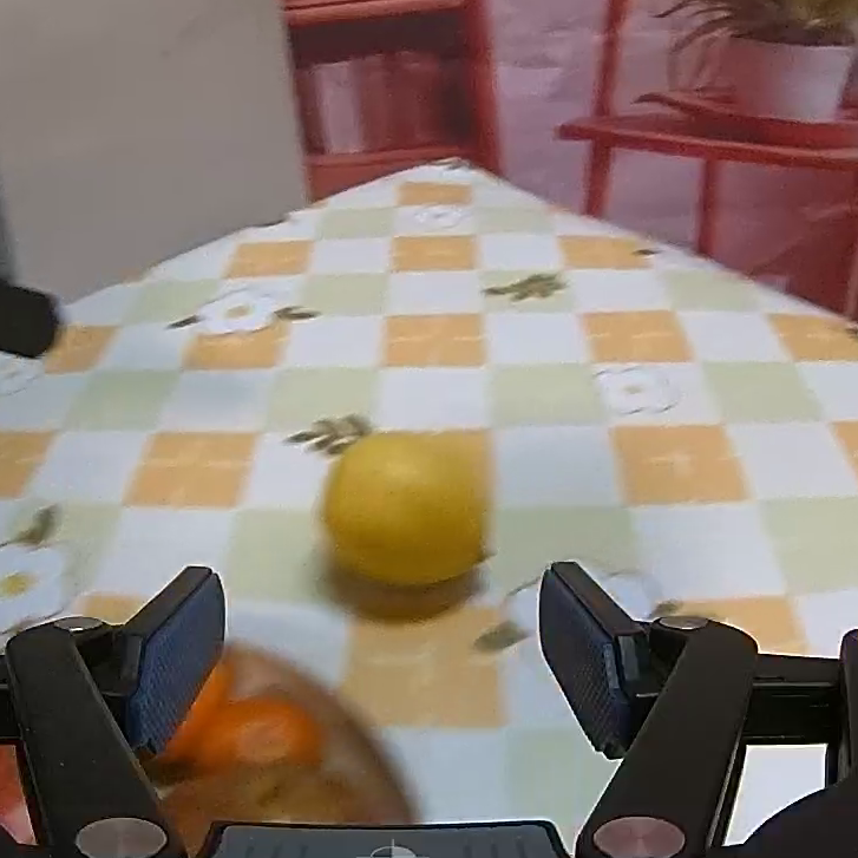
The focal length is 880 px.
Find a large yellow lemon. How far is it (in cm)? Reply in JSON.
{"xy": [406, 500], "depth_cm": 30.6}
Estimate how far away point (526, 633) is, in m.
0.303
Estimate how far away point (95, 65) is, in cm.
120.4
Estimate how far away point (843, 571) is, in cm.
30.6
